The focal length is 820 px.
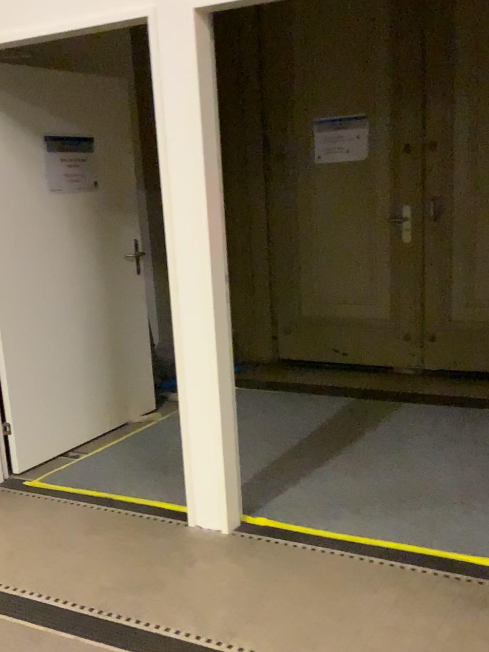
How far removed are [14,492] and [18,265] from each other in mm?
1130

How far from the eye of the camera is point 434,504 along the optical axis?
3410mm

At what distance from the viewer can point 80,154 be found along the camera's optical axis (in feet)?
14.8

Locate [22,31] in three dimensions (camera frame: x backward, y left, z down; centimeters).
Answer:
(-336, 89, -118)

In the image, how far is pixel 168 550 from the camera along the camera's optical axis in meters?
3.17

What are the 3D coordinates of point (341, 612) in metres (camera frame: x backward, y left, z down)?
(-2.62, -0.32, 0.94)

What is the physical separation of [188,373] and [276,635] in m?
1.11

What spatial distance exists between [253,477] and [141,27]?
6.65 ft

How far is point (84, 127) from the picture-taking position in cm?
452

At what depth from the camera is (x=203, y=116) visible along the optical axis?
3.04 m

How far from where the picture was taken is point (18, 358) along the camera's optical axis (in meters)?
4.13

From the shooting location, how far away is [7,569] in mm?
3089

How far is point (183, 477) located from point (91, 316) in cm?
161

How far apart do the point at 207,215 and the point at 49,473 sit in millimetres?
1755

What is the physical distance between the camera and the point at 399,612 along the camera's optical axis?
2.61 m

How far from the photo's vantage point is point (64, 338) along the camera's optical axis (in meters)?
4.44

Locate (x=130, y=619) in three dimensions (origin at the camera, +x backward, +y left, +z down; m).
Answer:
(-2.65, 0.38, 0.98)
